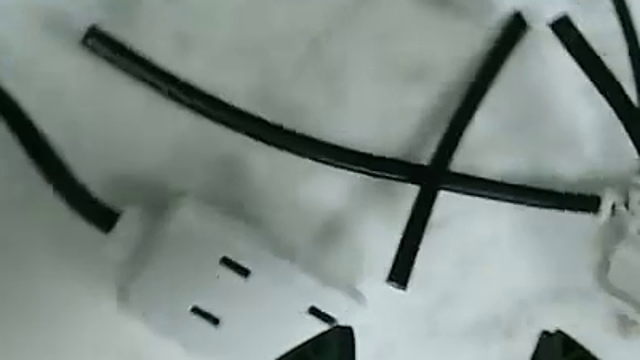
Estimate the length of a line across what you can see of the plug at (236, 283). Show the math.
Physical size ≈ 3.0 cm
Edges: (194, 351), (264, 240)
Size in pixels = √((264 - 194)² + (351 - 240)²) = 131 px
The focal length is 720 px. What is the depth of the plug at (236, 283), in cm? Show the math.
Distance from the camera = focal length · physical size / size in pixels = 720 · 3.0 / 131 = 16.5 cm
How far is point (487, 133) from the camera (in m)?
0.19
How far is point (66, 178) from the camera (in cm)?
16.1
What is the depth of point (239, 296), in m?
0.17
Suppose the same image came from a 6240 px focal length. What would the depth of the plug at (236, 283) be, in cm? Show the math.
Distance from the camera = focal length · physical size / size in pixels = 6240 · 3.0 / 131 = 142.9 cm
